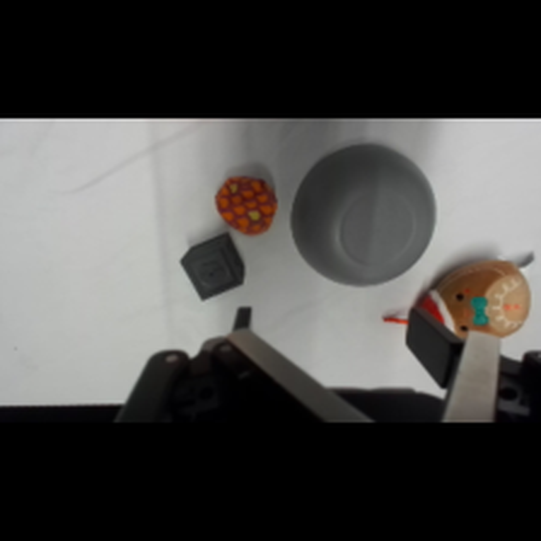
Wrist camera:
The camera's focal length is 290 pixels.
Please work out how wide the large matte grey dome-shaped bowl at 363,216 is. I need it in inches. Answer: Roughly 6.1 inches
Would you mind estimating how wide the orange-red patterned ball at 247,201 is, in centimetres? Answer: Roughly 6.4 centimetres
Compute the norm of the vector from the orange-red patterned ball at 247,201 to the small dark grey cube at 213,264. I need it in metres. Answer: Roughly 0.082 metres
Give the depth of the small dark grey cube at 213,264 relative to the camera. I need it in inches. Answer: Roughly 13.4 inches
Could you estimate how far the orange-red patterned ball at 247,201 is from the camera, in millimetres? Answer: Roughly 320 millimetres
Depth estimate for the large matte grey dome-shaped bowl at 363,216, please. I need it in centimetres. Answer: Roughly 31.3 centimetres
